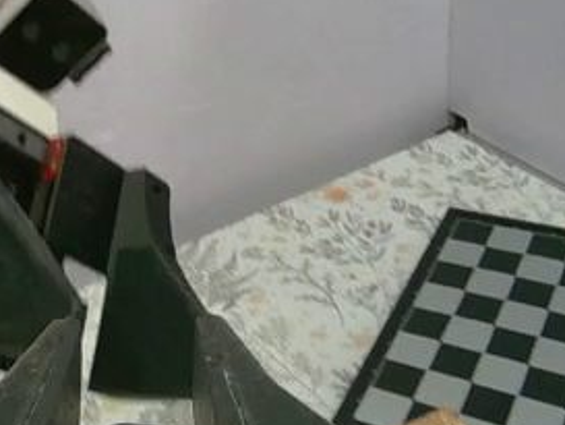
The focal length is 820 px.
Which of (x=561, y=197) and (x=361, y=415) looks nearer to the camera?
(x=361, y=415)

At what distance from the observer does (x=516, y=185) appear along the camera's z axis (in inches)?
37.21

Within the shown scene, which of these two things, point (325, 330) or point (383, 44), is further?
point (383, 44)

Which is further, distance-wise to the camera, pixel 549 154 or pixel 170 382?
pixel 549 154

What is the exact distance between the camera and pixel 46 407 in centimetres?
9.5

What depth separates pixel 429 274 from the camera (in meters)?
0.797

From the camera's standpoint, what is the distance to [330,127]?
0.998 m

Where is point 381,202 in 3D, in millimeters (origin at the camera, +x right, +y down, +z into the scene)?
(107, -11, 938)

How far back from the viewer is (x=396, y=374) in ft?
2.289

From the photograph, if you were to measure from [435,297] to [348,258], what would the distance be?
11.7 cm

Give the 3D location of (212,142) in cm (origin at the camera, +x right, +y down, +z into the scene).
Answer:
(-8.0, -7.8, 90.6)

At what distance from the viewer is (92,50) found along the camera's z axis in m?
0.340

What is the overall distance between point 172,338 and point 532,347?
1.564ft

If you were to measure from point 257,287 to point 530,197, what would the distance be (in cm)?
31.4

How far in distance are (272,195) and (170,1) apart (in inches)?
11.38

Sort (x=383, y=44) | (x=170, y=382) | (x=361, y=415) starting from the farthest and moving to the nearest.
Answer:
(x=383, y=44) → (x=361, y=415) → (x=170, y=382)

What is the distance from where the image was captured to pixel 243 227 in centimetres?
91.6

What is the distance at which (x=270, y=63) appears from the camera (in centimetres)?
90.1

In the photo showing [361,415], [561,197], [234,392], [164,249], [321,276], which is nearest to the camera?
[234,392]

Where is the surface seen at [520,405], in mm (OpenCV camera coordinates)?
(181, 149, 663)

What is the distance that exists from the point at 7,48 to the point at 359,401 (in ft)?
1.493

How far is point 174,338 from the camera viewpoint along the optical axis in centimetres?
31.1

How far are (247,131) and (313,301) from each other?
226 mm
